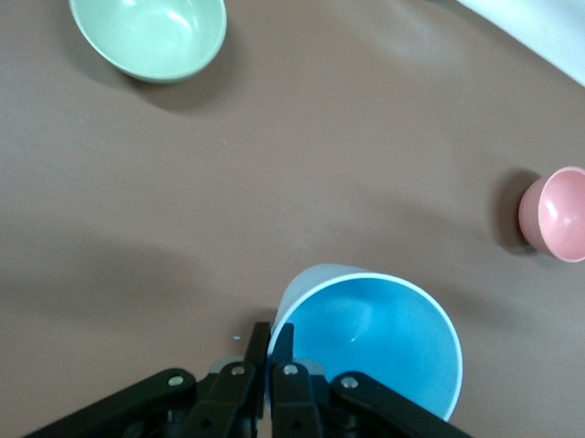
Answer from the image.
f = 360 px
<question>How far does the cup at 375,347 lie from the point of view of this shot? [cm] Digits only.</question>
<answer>21.1</answer>
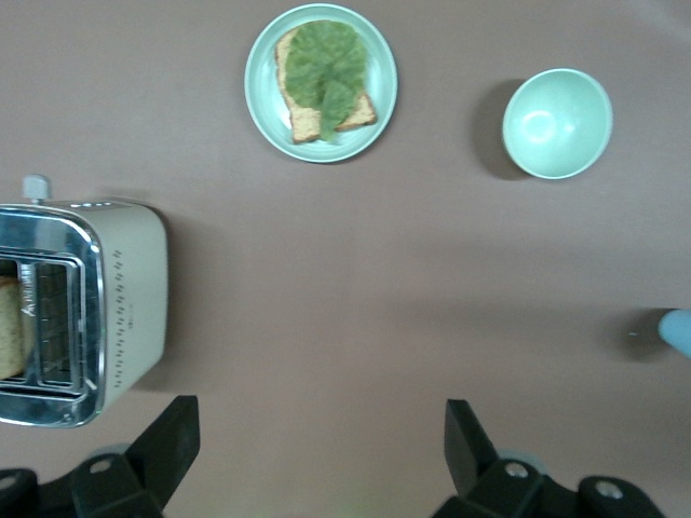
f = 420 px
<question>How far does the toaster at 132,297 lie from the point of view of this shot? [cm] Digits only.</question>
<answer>50.5</answer>
